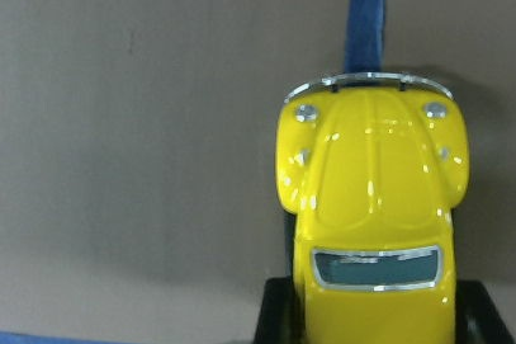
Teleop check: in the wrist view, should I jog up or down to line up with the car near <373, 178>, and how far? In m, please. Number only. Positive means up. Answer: +0.042
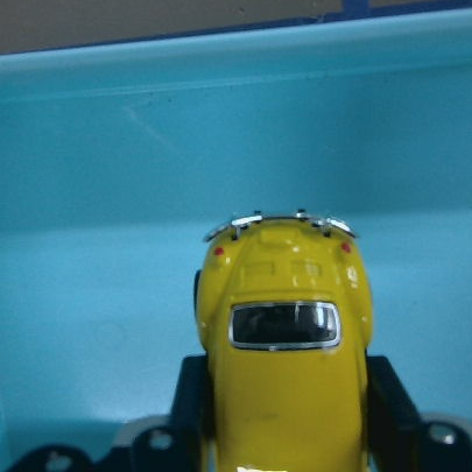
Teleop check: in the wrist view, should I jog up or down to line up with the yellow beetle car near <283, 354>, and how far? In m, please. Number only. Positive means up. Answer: +0.023
